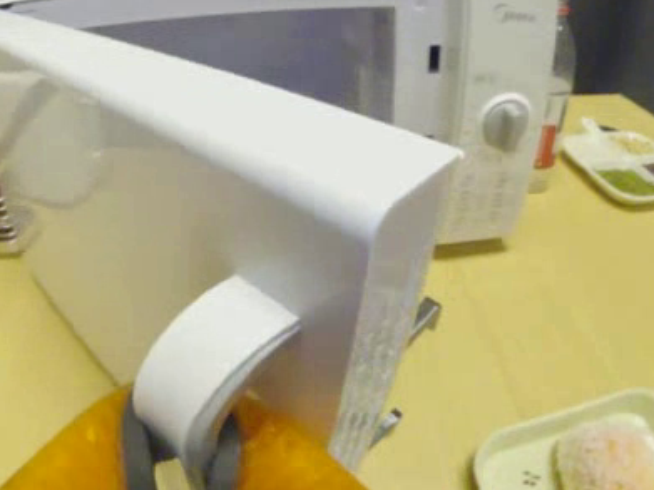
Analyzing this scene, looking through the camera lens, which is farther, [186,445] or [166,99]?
[166,99]

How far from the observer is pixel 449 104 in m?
0.394

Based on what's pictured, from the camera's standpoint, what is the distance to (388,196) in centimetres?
10.2

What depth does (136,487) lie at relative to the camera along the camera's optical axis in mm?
92

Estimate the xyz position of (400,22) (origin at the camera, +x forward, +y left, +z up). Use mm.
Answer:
(355, -61, 177)

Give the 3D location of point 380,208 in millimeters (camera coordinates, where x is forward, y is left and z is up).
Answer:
(100, -10, 8)

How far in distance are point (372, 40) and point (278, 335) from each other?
36.0 cm

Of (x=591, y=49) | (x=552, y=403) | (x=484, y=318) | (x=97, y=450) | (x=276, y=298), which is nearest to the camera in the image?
(x=97, y=450)

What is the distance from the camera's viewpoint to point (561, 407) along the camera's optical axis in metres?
0.343

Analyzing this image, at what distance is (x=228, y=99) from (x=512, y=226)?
404mm

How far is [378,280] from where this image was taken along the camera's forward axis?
110 mm

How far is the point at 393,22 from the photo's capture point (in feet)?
1.169

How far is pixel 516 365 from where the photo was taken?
378 millimetres

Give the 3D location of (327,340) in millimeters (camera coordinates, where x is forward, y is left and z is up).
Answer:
(120, -1, -25)

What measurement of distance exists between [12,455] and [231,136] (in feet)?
0.982

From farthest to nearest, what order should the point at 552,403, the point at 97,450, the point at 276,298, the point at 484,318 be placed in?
1. the point at 484,318
2. the point at 552,403
3. the point at 276,298
4. the point at 97,450

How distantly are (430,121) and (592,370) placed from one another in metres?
0.261

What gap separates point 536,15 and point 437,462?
13.67 inches

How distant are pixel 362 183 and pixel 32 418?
31.9 centimetres

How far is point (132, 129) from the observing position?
14.0cm

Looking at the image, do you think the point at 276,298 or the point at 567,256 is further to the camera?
the point at 567,256

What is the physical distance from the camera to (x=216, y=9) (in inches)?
12.51
